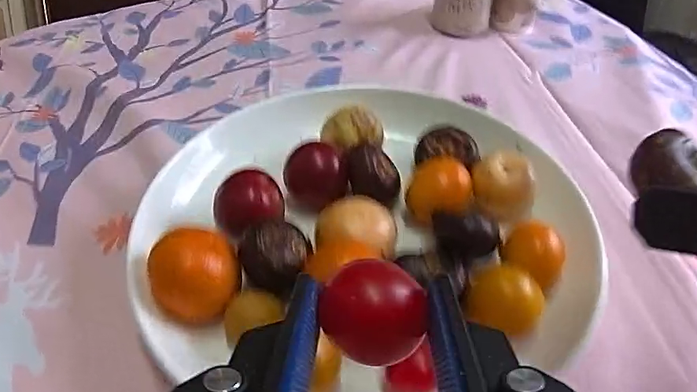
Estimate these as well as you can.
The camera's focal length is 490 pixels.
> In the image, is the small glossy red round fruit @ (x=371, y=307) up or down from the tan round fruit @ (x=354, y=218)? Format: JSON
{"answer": "down"}
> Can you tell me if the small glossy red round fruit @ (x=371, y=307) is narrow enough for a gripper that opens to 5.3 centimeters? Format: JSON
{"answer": true}
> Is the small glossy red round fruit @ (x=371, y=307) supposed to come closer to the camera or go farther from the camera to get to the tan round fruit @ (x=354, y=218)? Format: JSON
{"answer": "farther"}
